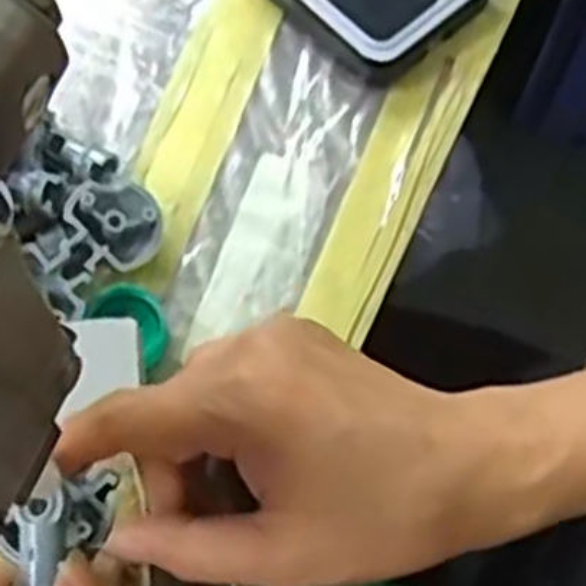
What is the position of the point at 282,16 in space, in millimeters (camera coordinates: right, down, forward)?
(-4, -123, 459)

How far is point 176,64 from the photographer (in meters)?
0.45

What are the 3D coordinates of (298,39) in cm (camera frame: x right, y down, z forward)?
(0.3, -11.1, 45.4)

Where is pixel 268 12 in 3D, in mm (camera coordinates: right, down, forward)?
(-11, -125, 461)

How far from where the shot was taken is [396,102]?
0.44 m

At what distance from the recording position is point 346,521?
273 millimetres

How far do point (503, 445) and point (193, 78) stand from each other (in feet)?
0.73

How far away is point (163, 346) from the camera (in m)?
0.40

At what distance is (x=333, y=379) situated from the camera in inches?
11.30

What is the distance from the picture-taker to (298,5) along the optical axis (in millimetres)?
445

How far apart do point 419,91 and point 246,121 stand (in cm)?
7.6

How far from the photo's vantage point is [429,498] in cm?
28.0

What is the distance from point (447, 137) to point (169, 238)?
0.13m

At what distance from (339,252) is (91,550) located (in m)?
0.16

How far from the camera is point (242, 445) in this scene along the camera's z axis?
10.65 inches

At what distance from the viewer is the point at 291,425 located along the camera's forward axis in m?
0.27

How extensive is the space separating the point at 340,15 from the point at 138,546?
0.25 meters
